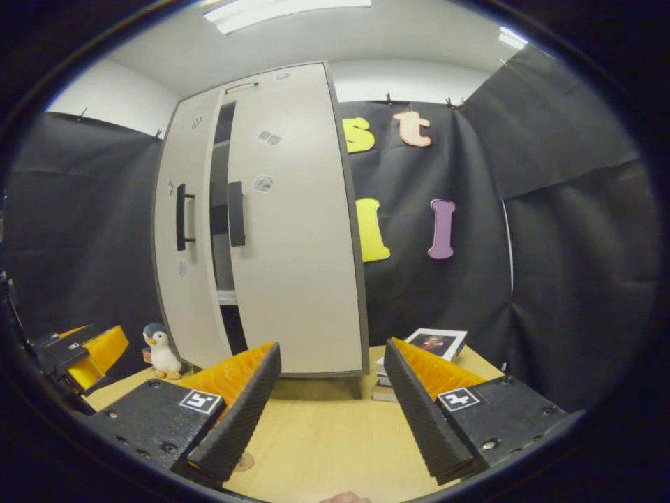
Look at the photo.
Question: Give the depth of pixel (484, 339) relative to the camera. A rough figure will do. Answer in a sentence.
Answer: The camera is 36 in from pixel (484, 339).

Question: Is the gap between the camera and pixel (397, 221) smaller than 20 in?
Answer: No.

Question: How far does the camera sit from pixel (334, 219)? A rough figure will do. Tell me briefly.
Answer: Looks like 17 in.

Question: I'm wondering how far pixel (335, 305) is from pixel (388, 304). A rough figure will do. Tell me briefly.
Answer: Just about 23 in.

